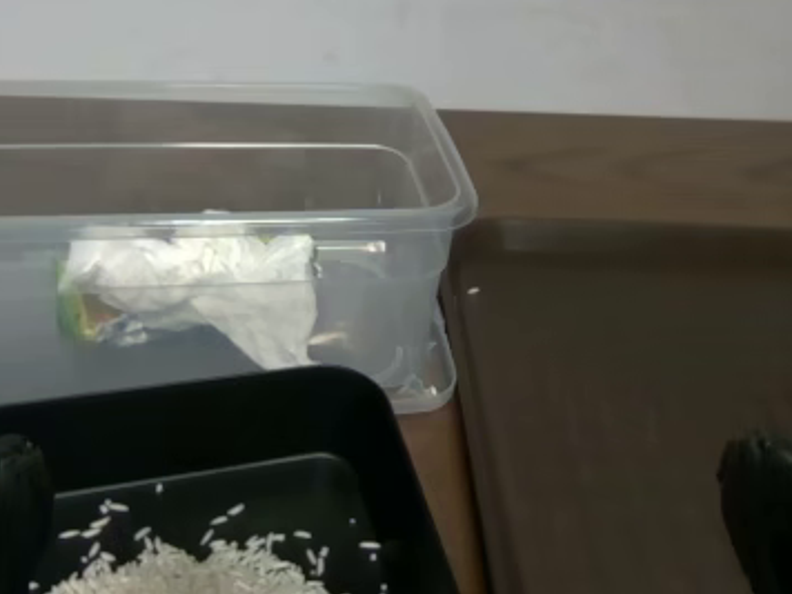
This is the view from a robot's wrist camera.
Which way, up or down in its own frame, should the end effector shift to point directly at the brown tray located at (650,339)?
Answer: Down.
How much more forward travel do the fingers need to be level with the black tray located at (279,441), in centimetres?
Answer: 15.1 centimetres.
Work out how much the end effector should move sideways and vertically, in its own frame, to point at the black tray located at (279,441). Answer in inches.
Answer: 1.6 inches to the left and 5.4 inches down.
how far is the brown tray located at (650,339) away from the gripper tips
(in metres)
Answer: 0.317 metres.
